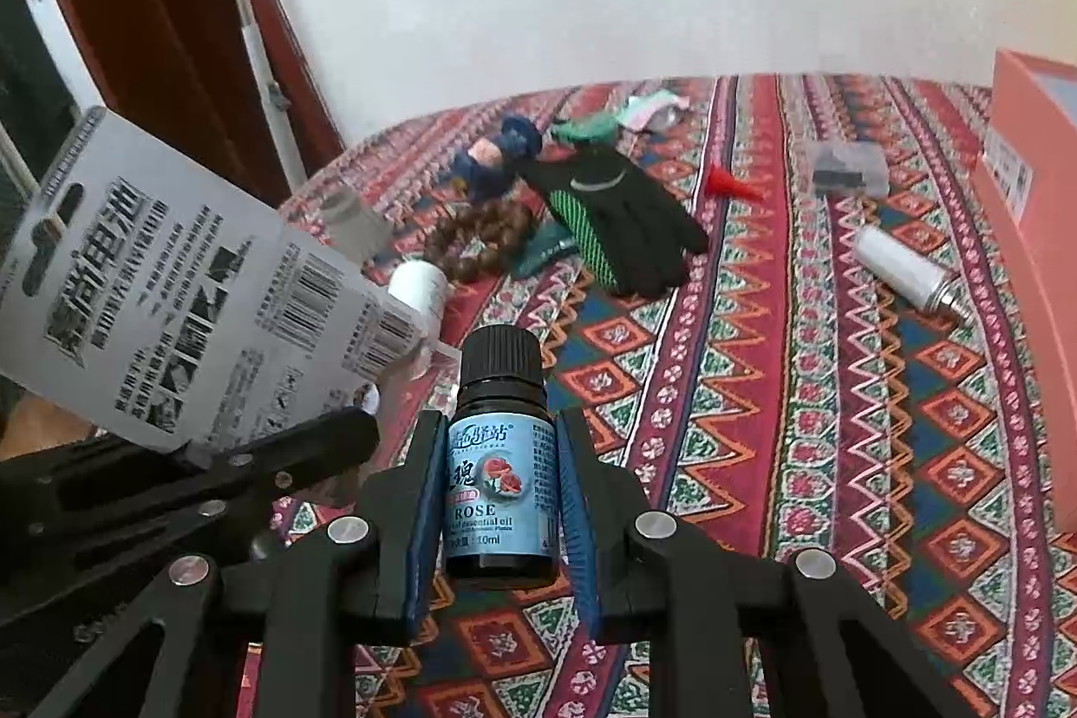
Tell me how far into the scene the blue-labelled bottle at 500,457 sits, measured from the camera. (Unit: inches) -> 4
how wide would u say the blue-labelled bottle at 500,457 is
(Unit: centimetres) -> 2
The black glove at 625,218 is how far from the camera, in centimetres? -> 39
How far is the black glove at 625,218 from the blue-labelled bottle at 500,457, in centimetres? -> 32
